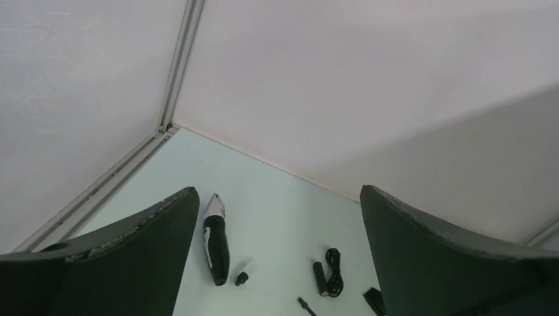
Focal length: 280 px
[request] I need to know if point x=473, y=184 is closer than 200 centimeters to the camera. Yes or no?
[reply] Yes
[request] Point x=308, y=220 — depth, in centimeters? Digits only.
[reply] 69.8
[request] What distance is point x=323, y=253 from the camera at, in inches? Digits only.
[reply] 24.7
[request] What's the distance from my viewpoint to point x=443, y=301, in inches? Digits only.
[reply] 2.9
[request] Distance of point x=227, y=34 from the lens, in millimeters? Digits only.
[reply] 686
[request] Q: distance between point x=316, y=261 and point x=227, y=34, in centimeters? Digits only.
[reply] 56.5
